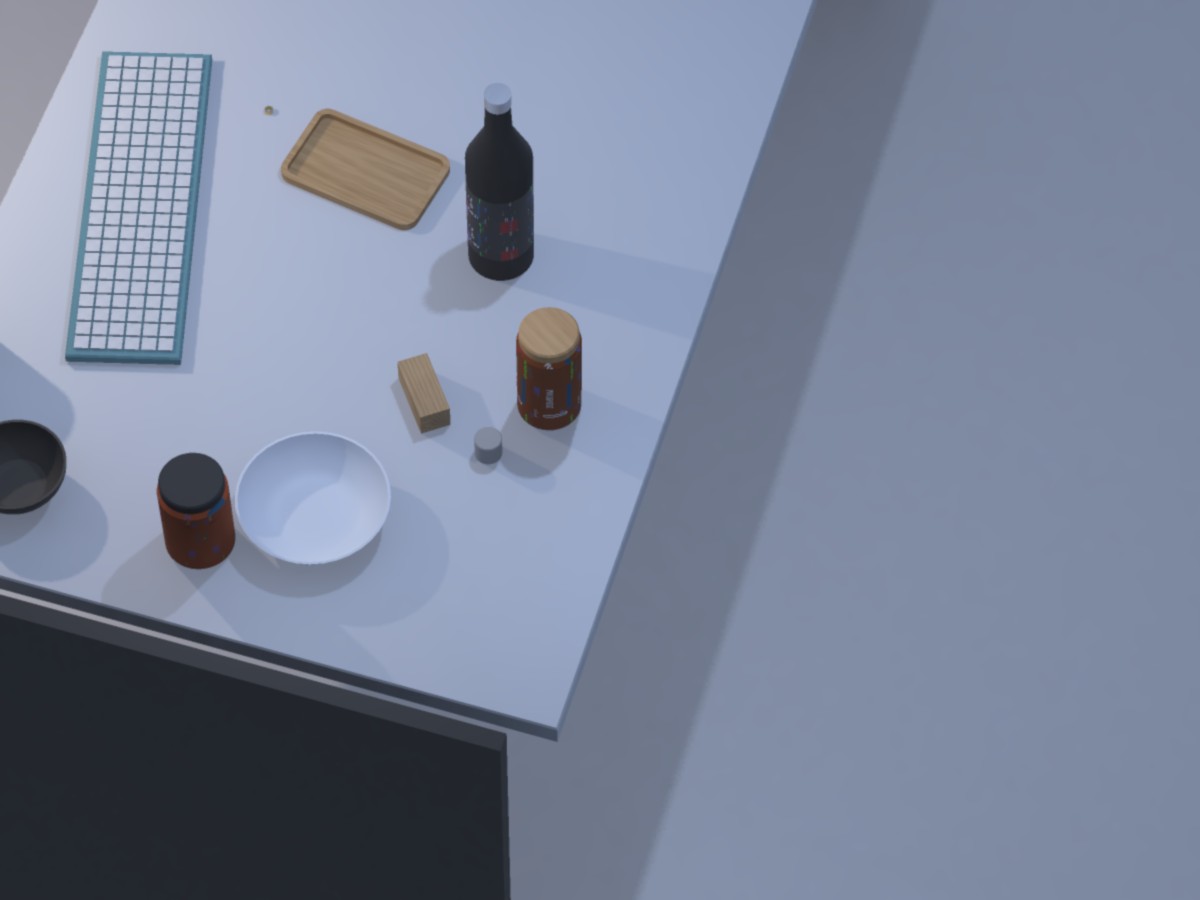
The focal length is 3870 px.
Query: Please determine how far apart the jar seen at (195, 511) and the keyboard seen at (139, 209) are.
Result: About 49 centimetres
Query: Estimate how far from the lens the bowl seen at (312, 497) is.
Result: About 426 centimetres
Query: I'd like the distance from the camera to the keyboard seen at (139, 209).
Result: About 446 centimetres
